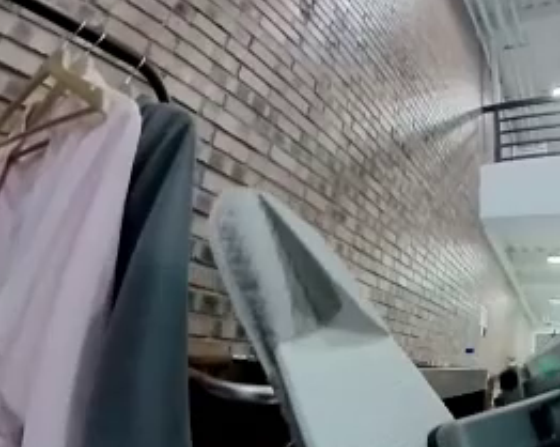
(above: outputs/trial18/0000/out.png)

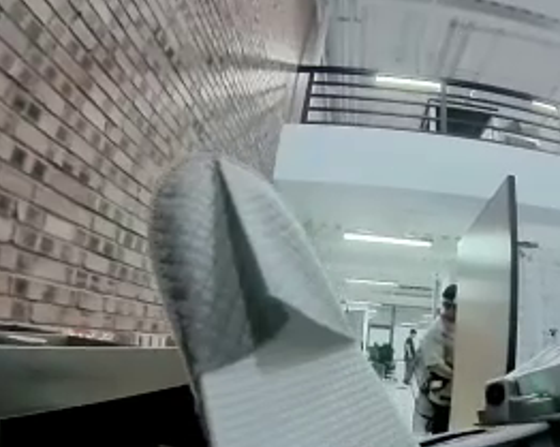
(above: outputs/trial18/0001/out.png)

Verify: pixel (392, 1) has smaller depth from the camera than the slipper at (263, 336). no
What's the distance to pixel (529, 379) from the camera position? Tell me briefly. Around 164 millimeters.
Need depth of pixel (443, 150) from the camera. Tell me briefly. Approximately 2780 millimeters.
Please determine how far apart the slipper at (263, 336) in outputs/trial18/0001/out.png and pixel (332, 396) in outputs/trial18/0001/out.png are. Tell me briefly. 47 millimeters
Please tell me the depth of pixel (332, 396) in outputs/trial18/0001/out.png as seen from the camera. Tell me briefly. About 145 millimeters from the camera.
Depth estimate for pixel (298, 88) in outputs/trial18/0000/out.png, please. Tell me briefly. Around 1154 millimeters.
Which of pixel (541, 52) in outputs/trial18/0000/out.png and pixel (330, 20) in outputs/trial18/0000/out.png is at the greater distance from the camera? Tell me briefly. Looks like pixel (541, 52) in outputs/trial18/0000/out.png.
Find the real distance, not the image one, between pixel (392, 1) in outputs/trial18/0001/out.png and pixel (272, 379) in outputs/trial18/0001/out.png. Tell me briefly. Straight line: 5245 millimeters.
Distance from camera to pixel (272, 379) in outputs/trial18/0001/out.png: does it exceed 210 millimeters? no
